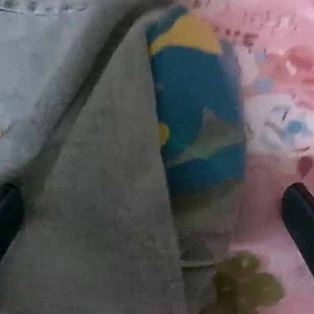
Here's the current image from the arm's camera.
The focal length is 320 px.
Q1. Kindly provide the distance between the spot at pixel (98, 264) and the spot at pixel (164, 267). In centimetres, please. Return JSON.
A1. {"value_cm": 2}

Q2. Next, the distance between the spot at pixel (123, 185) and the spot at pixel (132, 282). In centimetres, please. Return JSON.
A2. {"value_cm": 3}

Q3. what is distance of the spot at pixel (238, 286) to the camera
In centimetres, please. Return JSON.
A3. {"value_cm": 11}

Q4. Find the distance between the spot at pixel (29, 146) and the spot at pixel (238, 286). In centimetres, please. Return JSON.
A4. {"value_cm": 9}

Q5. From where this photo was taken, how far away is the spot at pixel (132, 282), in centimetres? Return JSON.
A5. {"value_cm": 10}

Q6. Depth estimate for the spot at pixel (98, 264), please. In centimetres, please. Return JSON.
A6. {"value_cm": 10}

